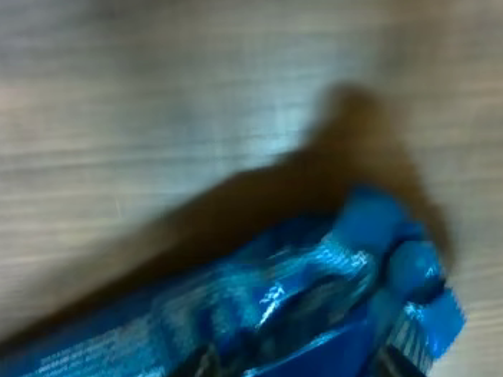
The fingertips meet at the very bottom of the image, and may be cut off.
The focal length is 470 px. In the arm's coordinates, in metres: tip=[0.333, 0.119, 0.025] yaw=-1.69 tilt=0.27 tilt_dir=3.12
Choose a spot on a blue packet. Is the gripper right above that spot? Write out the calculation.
Blue packet: at (331, 291)
Where the gripper would land: (292, 344)
Offset right in the image ≈ 0.009 m
Offset up in the image ≈ 0.007 m
Image right, in the arm's axes = (cos(yaw), sin(yaw)) = (cos(-1.69), sin(-1.69)) = (-0.119, -0.993)
Image up, in the arm's axes = (-sin(yaw), cos(yaw)) = (0.993, -0.119)
Move = offset right * image right + offset up * image up = 0.009 * (-0.119, -0.993) + 0.007 * (0.993, -0.119) = (0.006, -0.010) m
Target = tip + move = (0.333, 0.119) + (0.006, -0.010) = (0.339, 0.109) m
Length of the move = sqrt(0.006^2 + (-0.010)^2) = 0.012 m
Lined up (within 0.02 m)? 0.012 < 0.02, so yes
